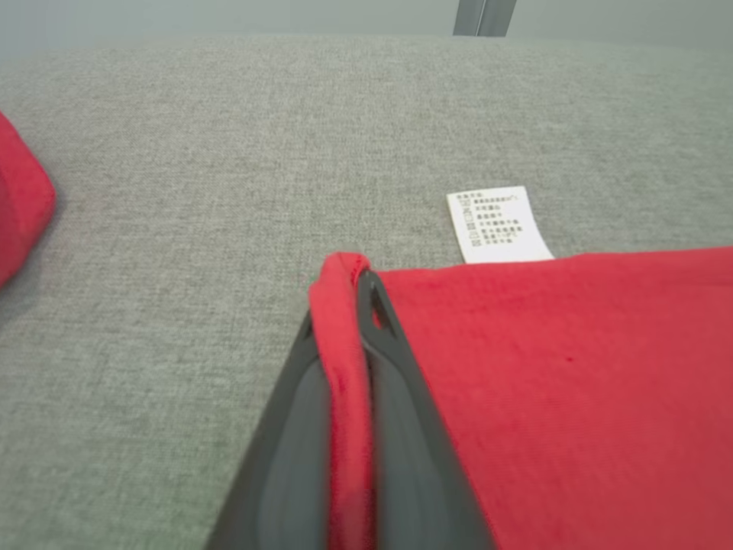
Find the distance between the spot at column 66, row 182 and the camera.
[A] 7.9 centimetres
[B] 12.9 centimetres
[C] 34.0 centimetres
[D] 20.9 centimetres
[B]
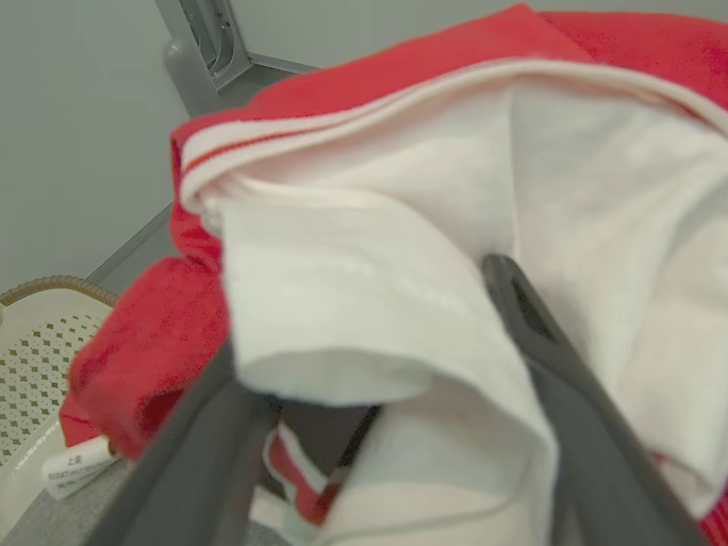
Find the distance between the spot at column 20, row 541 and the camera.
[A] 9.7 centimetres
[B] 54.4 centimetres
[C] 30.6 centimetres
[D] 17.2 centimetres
[D]
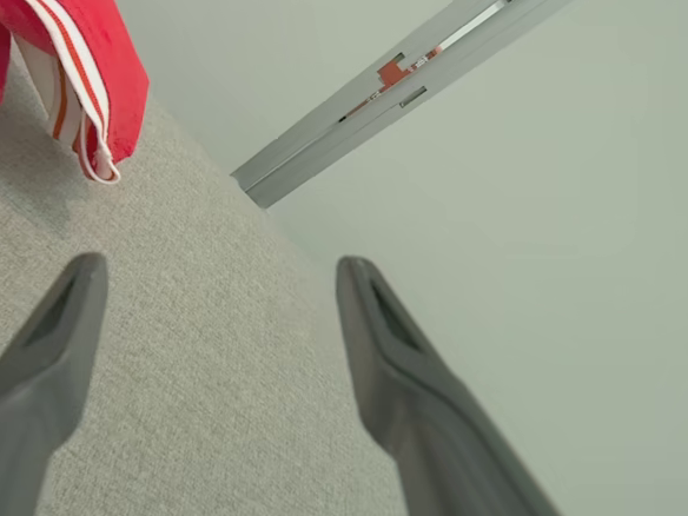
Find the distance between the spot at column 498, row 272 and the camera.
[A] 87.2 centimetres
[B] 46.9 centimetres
[A]
